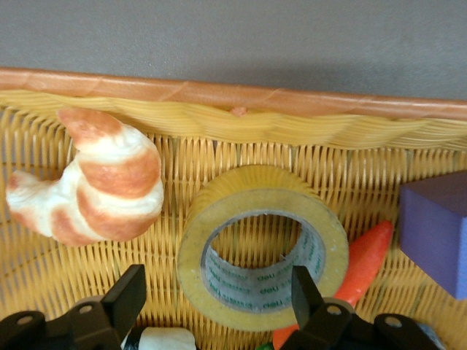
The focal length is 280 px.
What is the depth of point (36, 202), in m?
0.174
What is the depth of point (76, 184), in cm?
17.0
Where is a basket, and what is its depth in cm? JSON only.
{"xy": [355, 147], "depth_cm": 20.5}
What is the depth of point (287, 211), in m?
0.173
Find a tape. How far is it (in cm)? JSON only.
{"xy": [245, 299], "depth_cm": 21.1}
